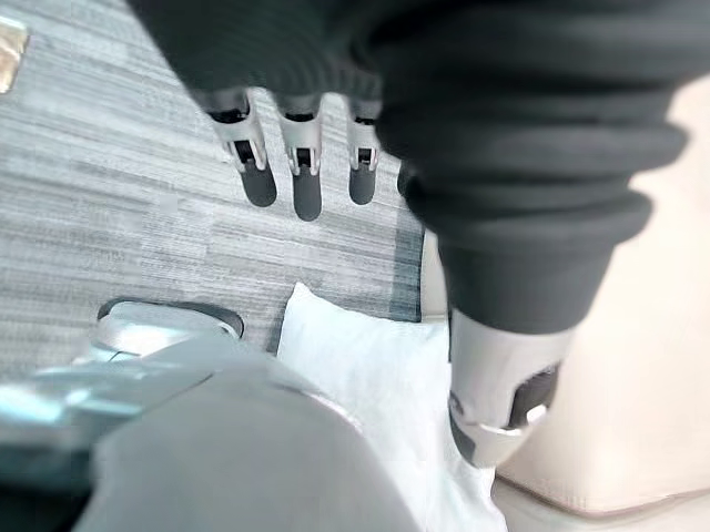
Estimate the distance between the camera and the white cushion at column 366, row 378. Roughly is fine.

about 42 cm

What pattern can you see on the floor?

Streaky grey stripes

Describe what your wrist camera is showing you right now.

The view looks down past a dark robotic hand with silver and black fingers, with smooth pale robot body parts at the lower left. Below is a grey floor, with a white pillow-like item beside a cream-coloured piece of furniture on the right. A small part of a brownish object shows at the upper left edge.

